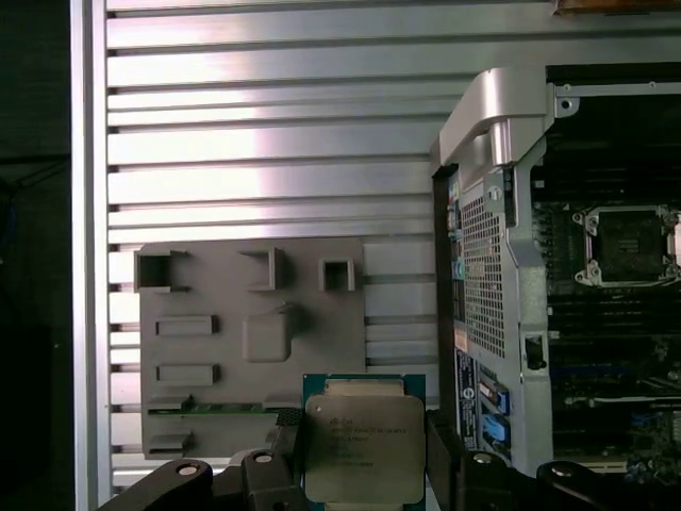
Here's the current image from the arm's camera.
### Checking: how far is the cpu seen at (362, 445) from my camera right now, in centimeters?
About 14.9 cm.

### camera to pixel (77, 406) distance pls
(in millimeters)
Somewhere near 415 mm.

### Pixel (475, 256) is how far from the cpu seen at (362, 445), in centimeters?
I'd say 21.3 cm.

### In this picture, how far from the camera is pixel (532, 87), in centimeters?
Close to 24.5 cm.

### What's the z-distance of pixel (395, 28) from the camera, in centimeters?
The camera is 42.2 cm from pixel (395, 28).

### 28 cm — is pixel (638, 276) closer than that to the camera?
No

